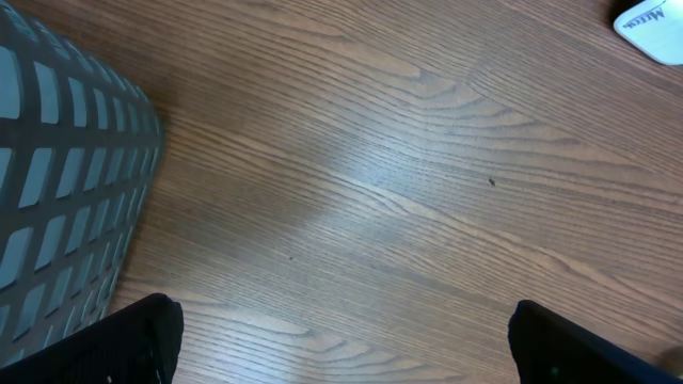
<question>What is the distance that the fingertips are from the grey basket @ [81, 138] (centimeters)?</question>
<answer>15.4</answer>
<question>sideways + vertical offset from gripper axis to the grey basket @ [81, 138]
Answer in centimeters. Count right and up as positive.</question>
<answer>(-12.5, 2.4)</answer>
